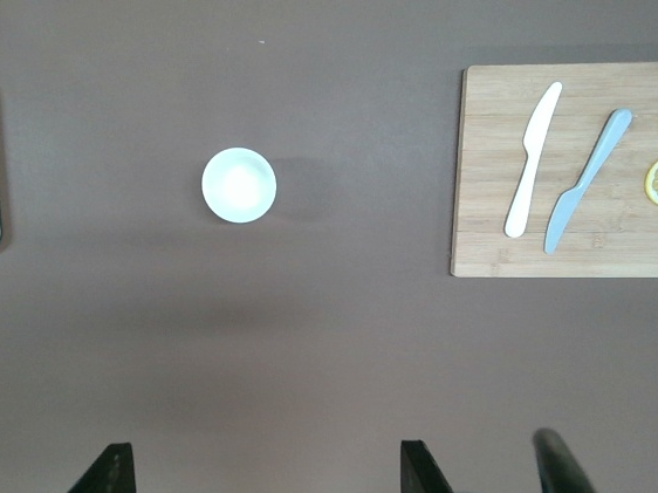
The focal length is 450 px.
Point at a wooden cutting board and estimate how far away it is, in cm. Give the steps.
Position in the image: (615, 237)
Edges: (559, 64), (559, 275)
Apparent size = 275 - 64 = 211 px
Physical size ≈ 23.7 cm
Depth = focal length * physical size / apparent size = 450 * 23.7 / 211 = 50.5 cm
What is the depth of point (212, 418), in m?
0.61
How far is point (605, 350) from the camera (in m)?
0.57
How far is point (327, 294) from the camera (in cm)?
56.9
